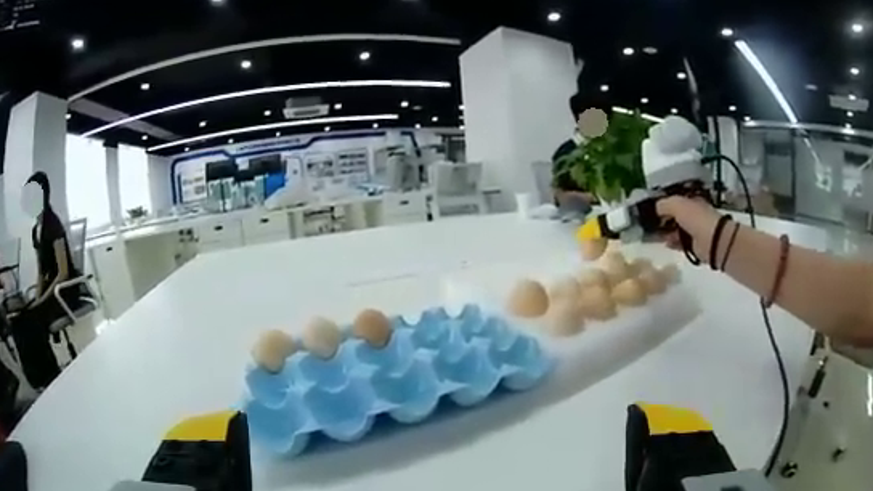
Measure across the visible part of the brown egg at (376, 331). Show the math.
True size ≈ 3.8 cm
Opposite edges: (358, 313), (388, 343)
Size in the image = sqrt((388 - 358)^2 + (343 - 313)^2) = 42 px
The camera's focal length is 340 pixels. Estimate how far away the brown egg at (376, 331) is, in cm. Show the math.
Distance = focal length * true size / size in the image = 340 * 3.8 / 42 = 30.8 cm
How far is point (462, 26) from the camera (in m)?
3.503
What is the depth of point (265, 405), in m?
0.209
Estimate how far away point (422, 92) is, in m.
5.589
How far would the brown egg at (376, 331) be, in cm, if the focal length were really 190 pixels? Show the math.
Distance = focal length * true size / size in the image = 190 * 3.8 / 42 = 17.2 cm
